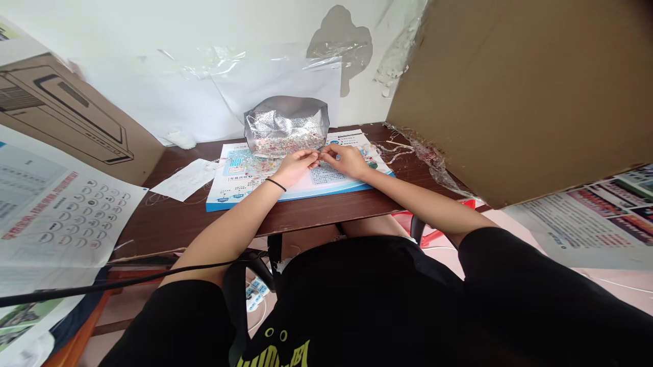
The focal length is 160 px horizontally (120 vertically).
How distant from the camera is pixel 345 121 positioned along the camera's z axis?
519 mm

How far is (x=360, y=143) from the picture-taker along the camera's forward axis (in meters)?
0.47

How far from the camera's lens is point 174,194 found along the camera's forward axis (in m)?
0.37

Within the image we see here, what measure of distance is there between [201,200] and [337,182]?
0.30 meters

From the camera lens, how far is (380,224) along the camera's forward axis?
46.3 cm

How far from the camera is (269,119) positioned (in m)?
0.42

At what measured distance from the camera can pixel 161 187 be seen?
382mm

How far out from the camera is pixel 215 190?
36.6 cm

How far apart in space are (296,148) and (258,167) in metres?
0.13

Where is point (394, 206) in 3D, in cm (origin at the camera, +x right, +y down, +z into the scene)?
(14.4, 5.9, 33.3)

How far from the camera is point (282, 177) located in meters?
0.32

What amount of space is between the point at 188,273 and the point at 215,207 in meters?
0.17

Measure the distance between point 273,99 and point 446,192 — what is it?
0.47 m

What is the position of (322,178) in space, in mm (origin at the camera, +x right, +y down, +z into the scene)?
(-4, -18, 385)

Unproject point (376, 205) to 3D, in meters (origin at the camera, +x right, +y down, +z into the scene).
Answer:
(0.108, 0.058, 0.335)

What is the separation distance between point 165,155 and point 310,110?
0.44 metres

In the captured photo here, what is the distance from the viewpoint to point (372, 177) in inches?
12.91

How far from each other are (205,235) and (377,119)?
1.967 feet

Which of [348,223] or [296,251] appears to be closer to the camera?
[296,251]
